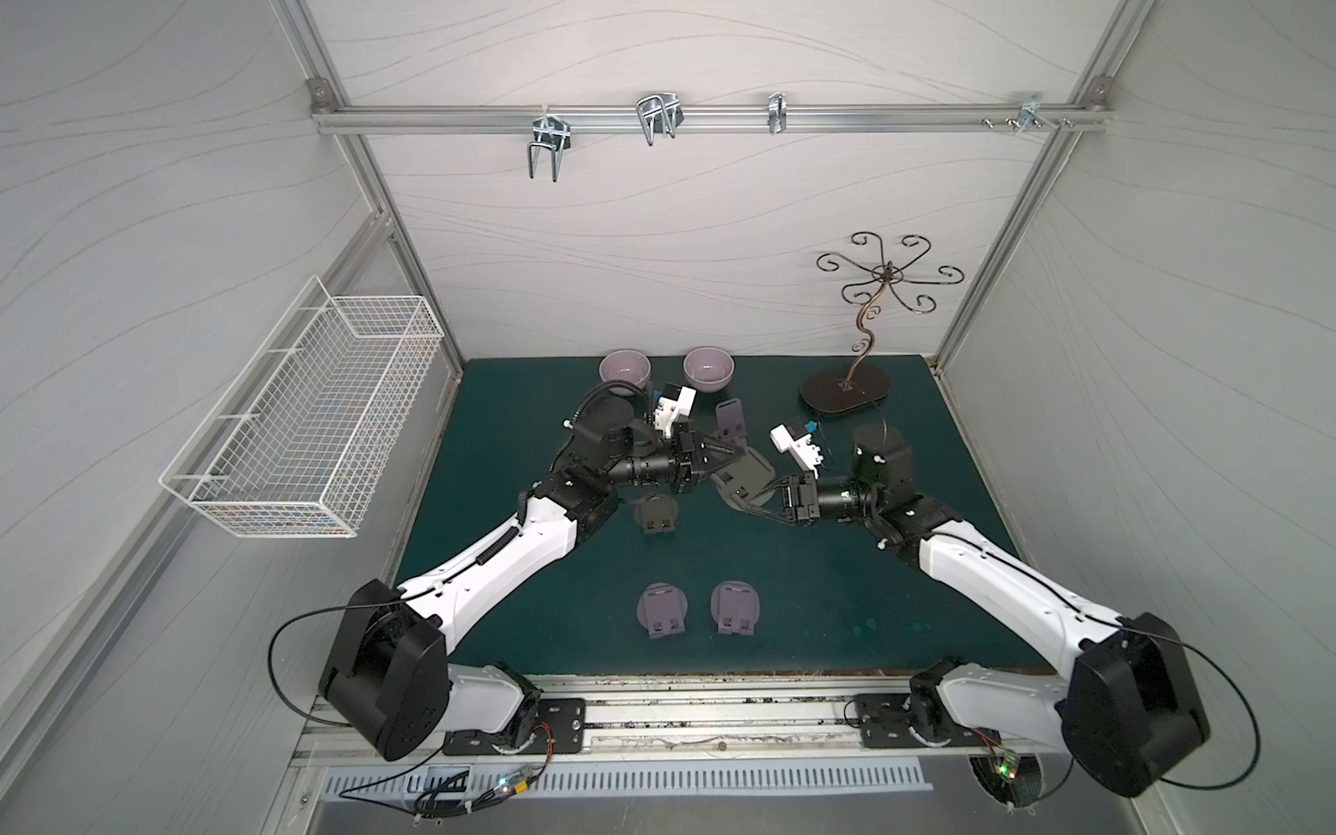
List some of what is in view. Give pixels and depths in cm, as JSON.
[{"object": "brown metal jewelry stand", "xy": [844, 390], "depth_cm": 116.8}]
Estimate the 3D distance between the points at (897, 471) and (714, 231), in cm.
60.9
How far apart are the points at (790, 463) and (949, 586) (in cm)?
25.3
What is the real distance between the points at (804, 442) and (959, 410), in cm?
69.8
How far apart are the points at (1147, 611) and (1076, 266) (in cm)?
64.8
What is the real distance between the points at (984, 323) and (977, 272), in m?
0.120
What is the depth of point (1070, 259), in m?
0.878
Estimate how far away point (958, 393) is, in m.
1.242
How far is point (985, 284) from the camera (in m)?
1.077
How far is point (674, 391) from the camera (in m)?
0.717
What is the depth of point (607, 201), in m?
0.962
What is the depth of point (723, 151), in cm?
89.6
